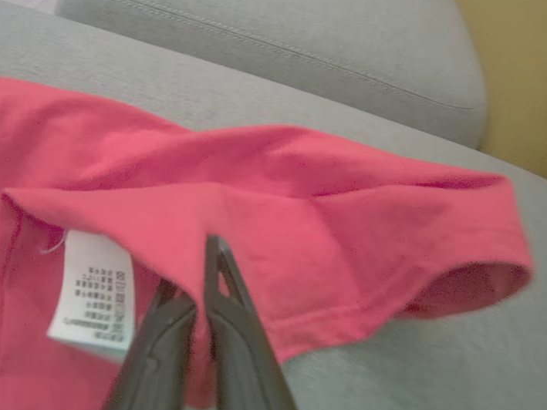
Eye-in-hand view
- For this image, determine the depth of the spot at pixel <308, 139>. I need it in centimetres. Answer in a sentence.
- From the lens, the spot at pixel <308, 139> is about 22 cm away.
- What is the distance between the camera and the spot at pixel <535, 302>, in centimetres? Answer in a sentence.
- The camera sees the spot at pixel <535, 302> at a depth of 27 cm.
- how much farther is the spot at pixel <420, 127> compared to the spot at pixel <36, 247>
I need it in centimetres. Answer in a sentence.
- Behind the spot at pixel <36, 247>, at a greater camera distance, sits the spot at pixel <420, 127>, by 35 cm.
